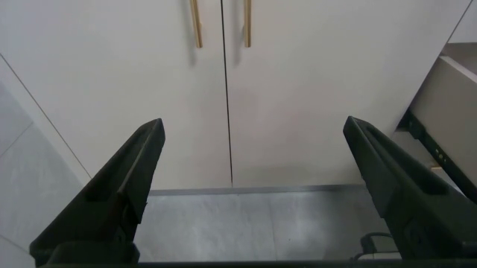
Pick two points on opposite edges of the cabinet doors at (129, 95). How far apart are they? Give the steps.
Physical size ≈ 35.9 cm
Endpoints: (33, 95), (226, 95)
Size in the image = 226 − 33 = 193 px
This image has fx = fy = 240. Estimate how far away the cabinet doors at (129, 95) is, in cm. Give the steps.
Distance from the camera = focal length × physical size / size in the image = 240 × 35.9 / 193 = 44.6 cm
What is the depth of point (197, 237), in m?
0.68
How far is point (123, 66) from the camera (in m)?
0.41
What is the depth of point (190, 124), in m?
0.50
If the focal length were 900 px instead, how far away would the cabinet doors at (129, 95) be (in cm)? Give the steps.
Distance from the camera = focal length × physical size / size in the image = 900 × 35.9 / 193 = 167.4 cm
